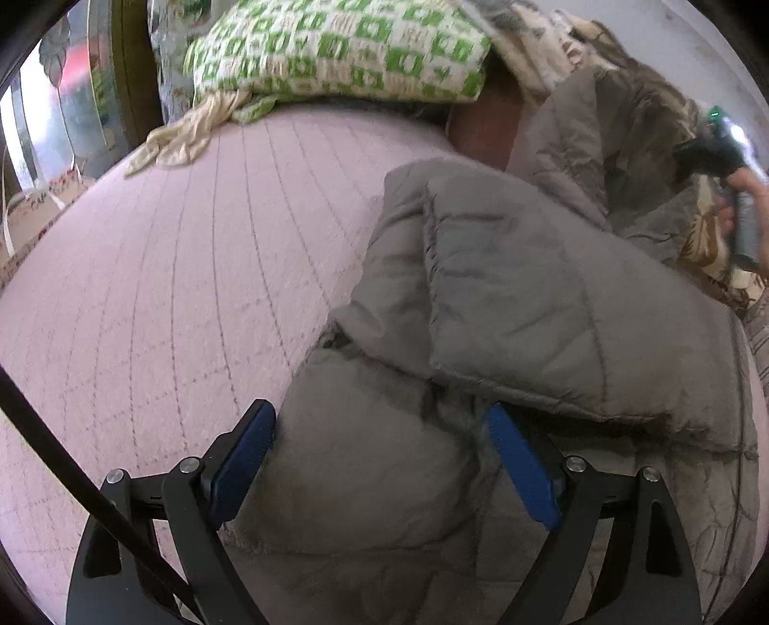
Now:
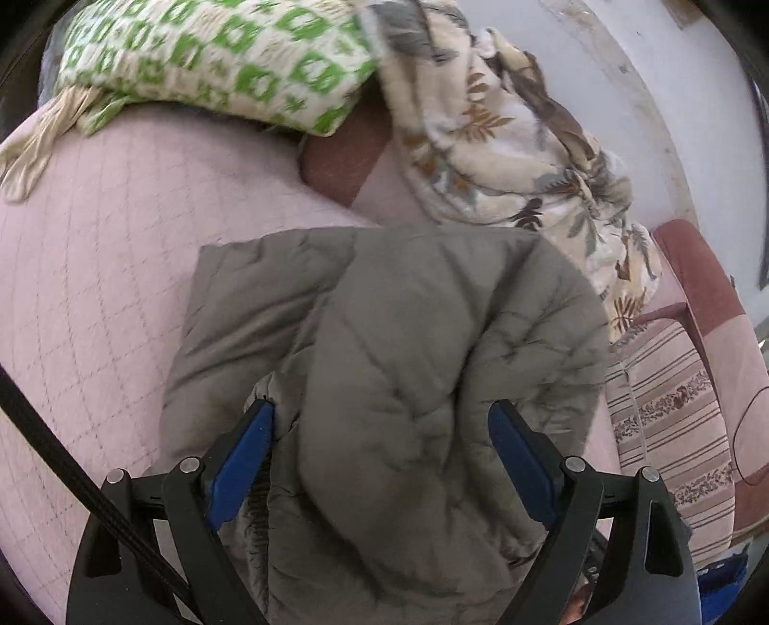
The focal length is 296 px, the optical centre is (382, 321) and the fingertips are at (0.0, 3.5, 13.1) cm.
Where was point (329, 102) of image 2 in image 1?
[469, 67]
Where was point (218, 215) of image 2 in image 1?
[397, 163]
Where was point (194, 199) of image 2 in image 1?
[369, 152]
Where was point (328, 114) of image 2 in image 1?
[471, 78]
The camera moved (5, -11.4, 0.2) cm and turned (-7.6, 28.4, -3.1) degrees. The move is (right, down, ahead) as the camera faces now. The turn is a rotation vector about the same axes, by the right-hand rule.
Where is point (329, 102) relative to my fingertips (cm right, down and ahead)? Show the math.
In image 1: (469, 67)
Lens distortion: too large to triangulate
Depth ≈ 21.4 cm
Right of the camera ≈ -4.9 cm
Down from the camera ≈ -20.2 cm
From the fingertips = (right, down, depth) − fingertips = (-4.9, -20.2, 21.4) − (0.0, 3.5, 13.1) = (-4.9, -23.7, 8.3) cm
Between the fingers? no
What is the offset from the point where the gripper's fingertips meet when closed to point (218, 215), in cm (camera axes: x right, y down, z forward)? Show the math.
In image 1: (397, 163)
Lens distortion: noticeable, but triangulation still works here
Without the rotation = (397, 163) rotated by (7.6, -28.4, 3.1) degrees = (247, 84)
Parallax in y = 84 − 215 = -131 px
Pixels from centre = 84 − 321 = -237 px
Depth = (focal length × move down − pixels from centre × move ahead) / parallax = (296 × (-11.4) − (-237) × 0.2) / (-131) = (-3374.4 − (-47.4)) / (-131) = -3327 / (-131) = 25.4 cm
Right of the camera ≈ -16.7 cm
Down from the camera ≈ -10.8 cm
From the fingertips = (right, down, depth) − fingertips = (-16.7, -10.8, 25.4) − (0.0, 3.5, 13.1) = (-16.7, -14.3, 12.3) cm
Between the fingers? no
